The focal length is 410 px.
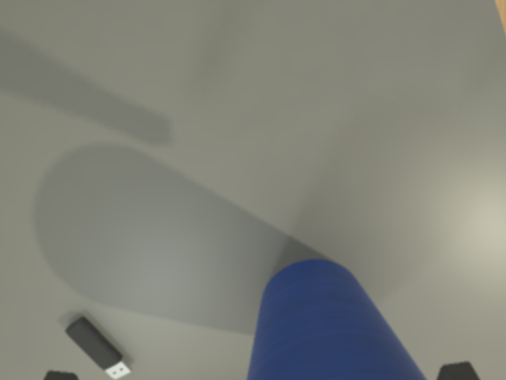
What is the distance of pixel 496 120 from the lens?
16.8cm

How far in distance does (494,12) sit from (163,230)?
0.607 ft

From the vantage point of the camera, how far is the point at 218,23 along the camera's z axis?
158 mm

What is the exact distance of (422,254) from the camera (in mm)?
190

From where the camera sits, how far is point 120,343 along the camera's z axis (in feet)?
0.679

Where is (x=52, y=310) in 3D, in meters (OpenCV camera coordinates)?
(-0.111, 0.065, 0.201)

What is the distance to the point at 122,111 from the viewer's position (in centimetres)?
16.9

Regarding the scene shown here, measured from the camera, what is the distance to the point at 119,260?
19.1 cm

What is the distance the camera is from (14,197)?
181 millimetres

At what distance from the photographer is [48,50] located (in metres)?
0.159

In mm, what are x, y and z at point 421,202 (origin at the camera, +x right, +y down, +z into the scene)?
(79, 5, 181)

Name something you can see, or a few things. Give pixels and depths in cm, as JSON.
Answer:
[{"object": "plug", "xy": [98, 347], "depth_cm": 19.9}, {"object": "cup", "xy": [325, 364], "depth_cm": 10.9}]

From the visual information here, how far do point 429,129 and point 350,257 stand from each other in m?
0.071
